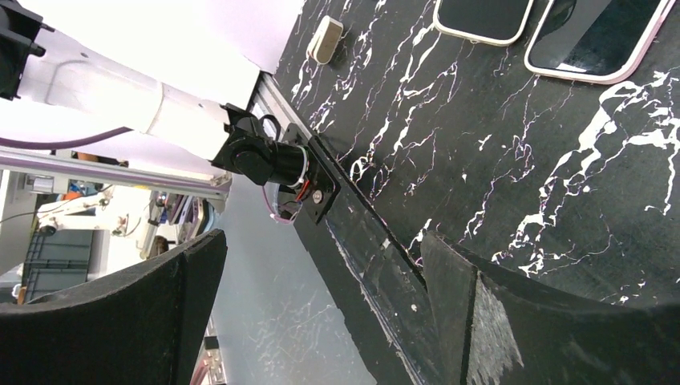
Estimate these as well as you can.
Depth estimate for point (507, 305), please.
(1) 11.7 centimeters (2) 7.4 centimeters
(2)
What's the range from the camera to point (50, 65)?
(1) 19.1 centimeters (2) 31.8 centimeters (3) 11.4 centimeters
(2)
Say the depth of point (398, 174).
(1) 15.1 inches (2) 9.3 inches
(1)
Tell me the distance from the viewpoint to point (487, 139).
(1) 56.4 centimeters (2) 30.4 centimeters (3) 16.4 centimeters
(2)
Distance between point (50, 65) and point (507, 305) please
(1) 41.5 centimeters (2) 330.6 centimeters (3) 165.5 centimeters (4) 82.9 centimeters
(1)
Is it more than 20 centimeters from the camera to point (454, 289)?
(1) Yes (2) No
(2)
